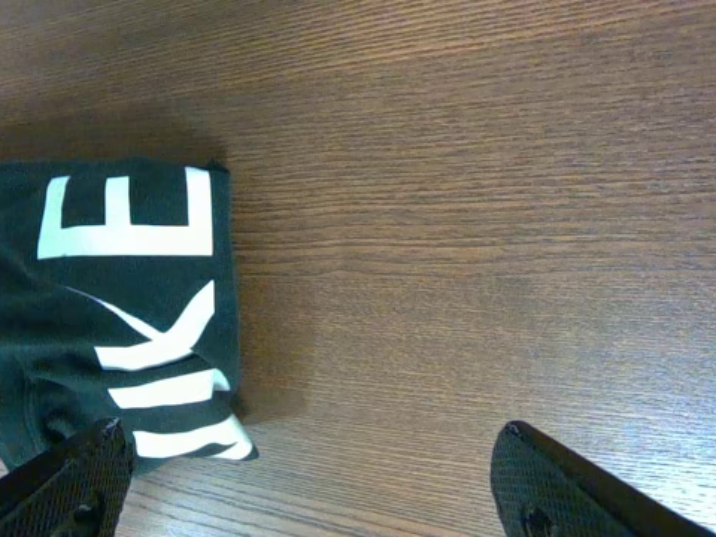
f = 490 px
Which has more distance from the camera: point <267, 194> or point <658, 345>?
point <267, 194>
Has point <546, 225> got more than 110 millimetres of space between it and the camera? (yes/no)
yes
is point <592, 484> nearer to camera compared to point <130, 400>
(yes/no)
yes
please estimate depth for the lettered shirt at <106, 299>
210 millimetres
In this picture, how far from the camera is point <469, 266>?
243 millimetres
